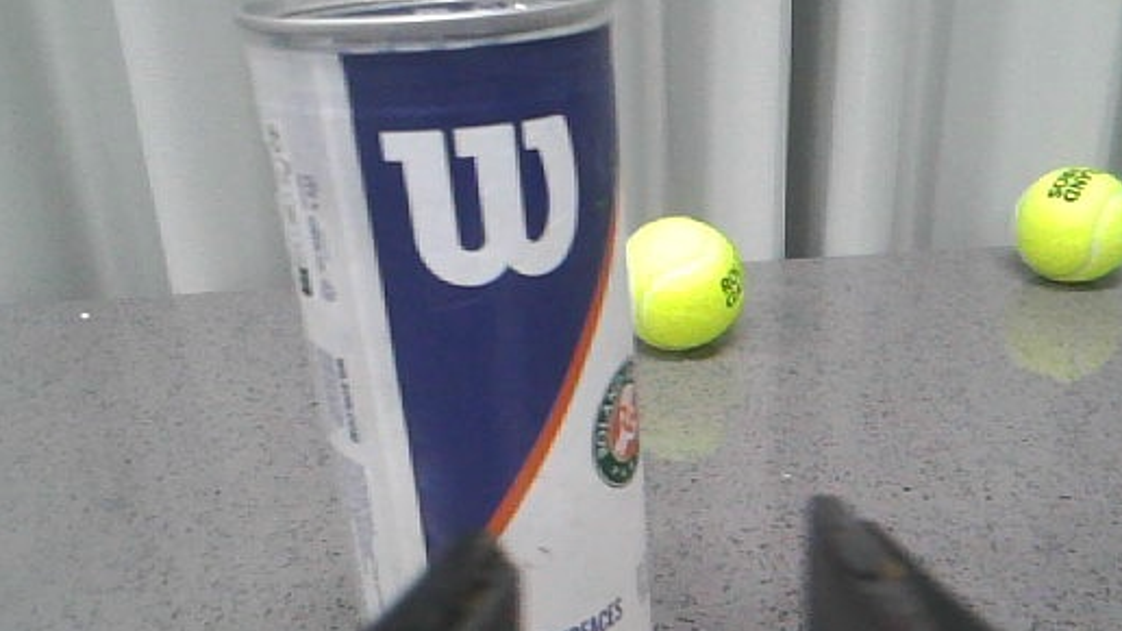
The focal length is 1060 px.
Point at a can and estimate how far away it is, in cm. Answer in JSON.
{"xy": [442, 125], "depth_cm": 18.9}
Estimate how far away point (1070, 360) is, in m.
0.536
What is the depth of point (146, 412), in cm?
50.9
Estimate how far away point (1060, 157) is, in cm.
68.2
